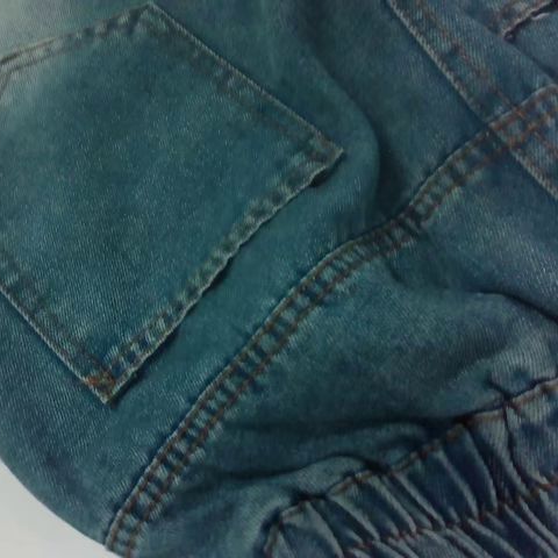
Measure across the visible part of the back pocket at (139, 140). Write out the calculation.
True size ≈ 12.1 cm
Edges: (1, 290), (218, 56)
Size in pixels = √((218 - 1)² + (290 - 56)²) = 319 px
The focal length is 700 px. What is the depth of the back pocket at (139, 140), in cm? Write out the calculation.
Depth = focal length · true size / size in pixels = 700 · 12.1 / 319 = 26.6 cm
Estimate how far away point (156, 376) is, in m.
0.237
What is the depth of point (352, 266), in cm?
23.0
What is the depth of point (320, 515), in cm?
21.7
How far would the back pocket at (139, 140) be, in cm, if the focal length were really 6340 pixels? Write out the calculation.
Depth = focal length · true size / size in pixels = 6340 · 12.1 / 319 = 240.5 cm
